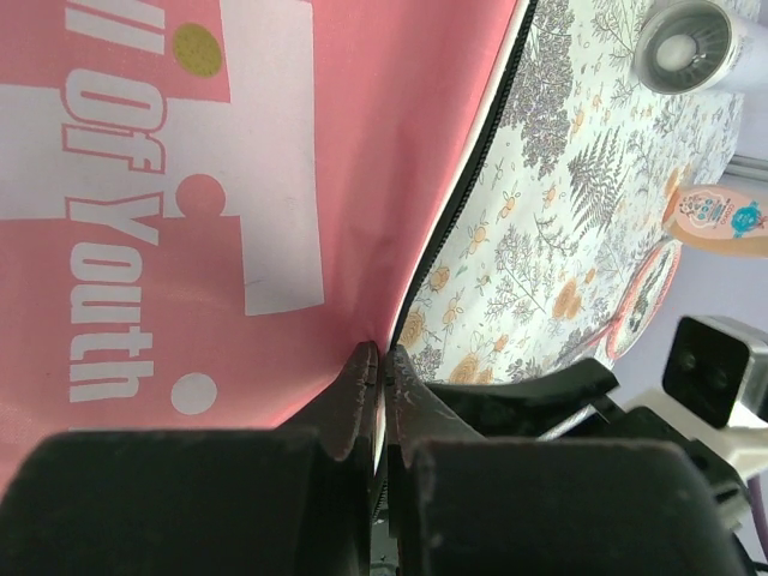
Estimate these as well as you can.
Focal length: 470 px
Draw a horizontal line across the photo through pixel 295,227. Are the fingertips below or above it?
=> Below.
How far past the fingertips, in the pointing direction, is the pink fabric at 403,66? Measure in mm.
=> Approx. 58 mm.
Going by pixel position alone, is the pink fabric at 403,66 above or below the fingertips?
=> Above.
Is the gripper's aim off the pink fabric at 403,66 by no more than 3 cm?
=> no
